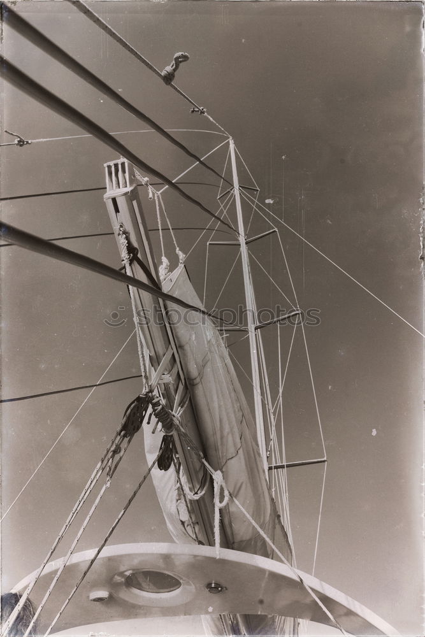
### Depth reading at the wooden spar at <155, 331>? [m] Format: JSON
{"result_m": 2.65}

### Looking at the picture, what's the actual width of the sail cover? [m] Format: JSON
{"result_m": 0.43}

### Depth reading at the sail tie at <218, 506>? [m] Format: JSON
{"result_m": 2.77}

